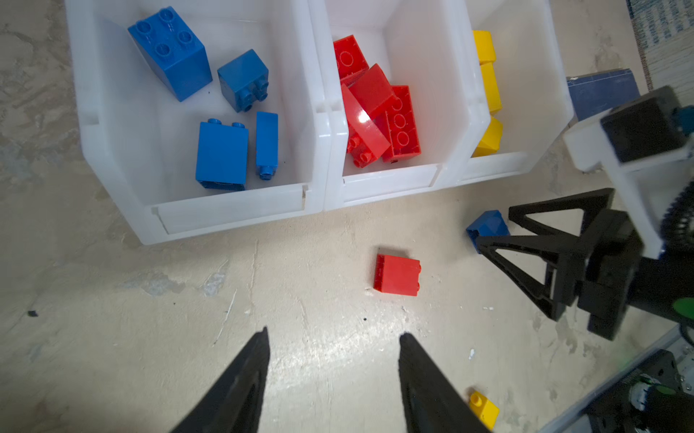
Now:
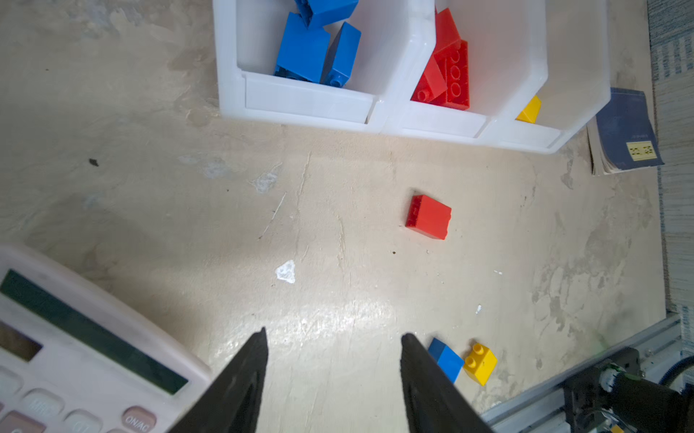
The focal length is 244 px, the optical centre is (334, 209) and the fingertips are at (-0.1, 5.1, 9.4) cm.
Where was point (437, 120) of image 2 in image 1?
[382, 182]
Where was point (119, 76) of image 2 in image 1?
[48, 221]
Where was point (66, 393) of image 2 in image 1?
out of view
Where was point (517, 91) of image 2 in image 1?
[460, 138]
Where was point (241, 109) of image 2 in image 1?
[164, 236]
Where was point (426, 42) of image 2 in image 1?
[338, 132]
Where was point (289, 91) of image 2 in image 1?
[209, 207]
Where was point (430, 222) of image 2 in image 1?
[397, 281]
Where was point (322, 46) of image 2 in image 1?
[241, 145]
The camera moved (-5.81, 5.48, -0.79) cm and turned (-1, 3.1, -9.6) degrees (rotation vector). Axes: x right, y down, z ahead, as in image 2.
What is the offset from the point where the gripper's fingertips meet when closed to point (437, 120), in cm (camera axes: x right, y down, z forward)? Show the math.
Match in image 1: (382, 182)
Lens distortion: small
With the camera's turn undone = (382, 182) rotated by (1, -3.1, 9.6) degrees = (373, 185)
Parallax in y = 185 - 120 = 65 px
Pixels from centre = 185 - 209 = -24 px
Depth = (focal length * move down - pixels from centre * move ahead) / parallax = (244 * 5.48 - (-24) * (-0.79)) / 65 = (1337.12 - 18.96) / 65 = 1318.16 / 65 = 20.3 cm
Right of the camera ~ 8.6 cm
Down from the camera ~ -6.9 cm
Offset = (right, down, depth) - fingertips = (8.6, -6.9, 20.3) - (-0.1, 5.1, 9.4) = (8.7, -12.0, 10.9) cm
If I closed now, would that point be between the fingertips? no
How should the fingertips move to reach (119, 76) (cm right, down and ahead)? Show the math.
Match in image 1: (48, 221)
Lens distortion: small
With the camera's turn undone = (48, 221) rotated by (1, -3.1, 9.6) degrees = (17, 165)
Parallax in x = 17 - 119 = -102 px
Pixels from centre = 17 - 334 = -317 px
Depth = (focal length * move right - pixels from centre * move ahead) / parallax = (244 * (-5.81) - (-317) * (-0.79)) / (-102) = (-1417.64 - 250.43) / (-102) = -1668.07 / (-102) = 16.4 cm
Right of the camera ~ -14.5 cm
Down from the camera ~ -8.4 cm
Offset = (right, down, depth) - fingertips = (-14.5, -8.4, 16.4) - (-0.1, 5.1, 9.4) = (-14.4, -13.5, 7.0) cm
If I closed now, would that point be between the fingertips? no
